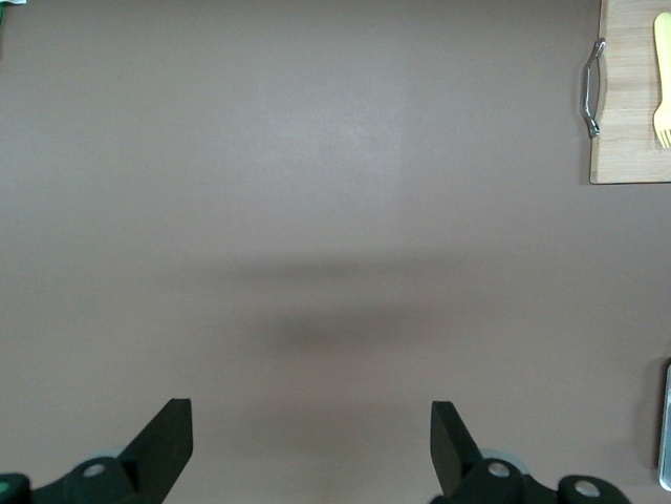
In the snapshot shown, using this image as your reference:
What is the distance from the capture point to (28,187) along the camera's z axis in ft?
1.756

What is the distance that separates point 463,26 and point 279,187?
0.308 metres

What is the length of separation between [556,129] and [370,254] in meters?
0.291

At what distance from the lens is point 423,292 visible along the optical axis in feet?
1.839

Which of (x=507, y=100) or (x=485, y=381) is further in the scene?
(x=485, y=381)

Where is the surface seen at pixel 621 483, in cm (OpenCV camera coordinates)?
(42.6, 34.2, 60.9)

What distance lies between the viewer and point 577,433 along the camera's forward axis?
0.596 metres

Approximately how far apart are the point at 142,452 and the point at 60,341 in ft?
1.872

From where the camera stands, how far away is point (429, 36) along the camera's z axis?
0.507 m

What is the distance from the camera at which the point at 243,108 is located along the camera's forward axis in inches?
20.49

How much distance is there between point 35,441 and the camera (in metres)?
0.595

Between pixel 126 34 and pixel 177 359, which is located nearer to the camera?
pixel 126 34

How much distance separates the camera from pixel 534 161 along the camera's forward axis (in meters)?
0.532

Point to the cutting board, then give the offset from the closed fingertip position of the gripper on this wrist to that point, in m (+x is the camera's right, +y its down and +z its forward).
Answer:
(634,95), offset (0.391, -0.270, 0.354)

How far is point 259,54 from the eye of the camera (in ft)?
1.672

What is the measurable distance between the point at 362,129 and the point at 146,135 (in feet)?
0.921

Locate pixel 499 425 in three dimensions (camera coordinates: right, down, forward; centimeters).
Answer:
(23.6, 24.8, 59.3)

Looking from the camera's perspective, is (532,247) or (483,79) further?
(532,247)
